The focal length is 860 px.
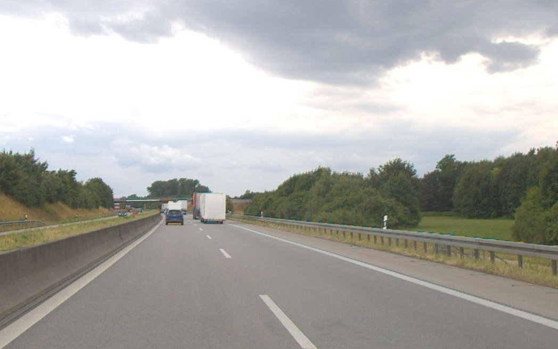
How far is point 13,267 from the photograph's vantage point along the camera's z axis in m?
13.3

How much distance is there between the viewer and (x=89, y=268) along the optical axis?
21596 mm

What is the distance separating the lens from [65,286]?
642 inches

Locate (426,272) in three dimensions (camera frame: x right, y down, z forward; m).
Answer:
(3.59, 2.30, 21.42)

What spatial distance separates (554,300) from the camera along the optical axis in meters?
15.0

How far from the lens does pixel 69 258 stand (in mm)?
19478

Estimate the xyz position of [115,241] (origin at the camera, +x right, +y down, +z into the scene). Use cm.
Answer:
(-621, 243, 3232)

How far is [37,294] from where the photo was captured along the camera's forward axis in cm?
1415

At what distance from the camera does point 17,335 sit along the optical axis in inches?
398

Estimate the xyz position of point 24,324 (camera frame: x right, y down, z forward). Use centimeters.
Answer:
(-338, 190, 1115)

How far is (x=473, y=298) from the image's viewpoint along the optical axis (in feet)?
50.3

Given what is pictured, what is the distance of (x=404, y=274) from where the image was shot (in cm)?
2061

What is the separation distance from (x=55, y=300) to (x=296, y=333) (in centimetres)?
522
